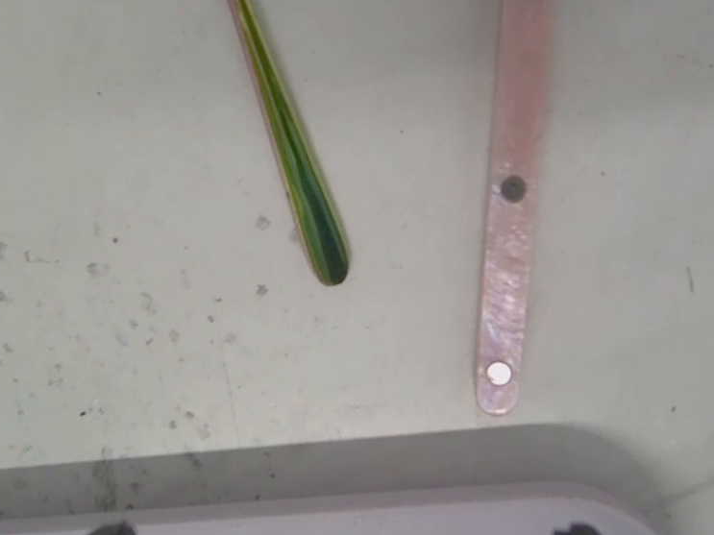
Please tell me the depth of point (494,488) as seen from the camera. Tell me briefly.
=> Around 0.186 m.
How far into the scene is point (253,177), counting from the camera? Tell me briefly.
=> It's about 0.176 m away.
Determine whether point (599,128) is positioned at a distance of less than 0.34 m from the camera.
=> yes
Could you estimate how far point (76,395) is from the camera? Tell me briefly.
=> About 0.199 m from the camera.
From the camera, how far is point (412,381)? Tell me briefly.
=> It's 0.186 m away.
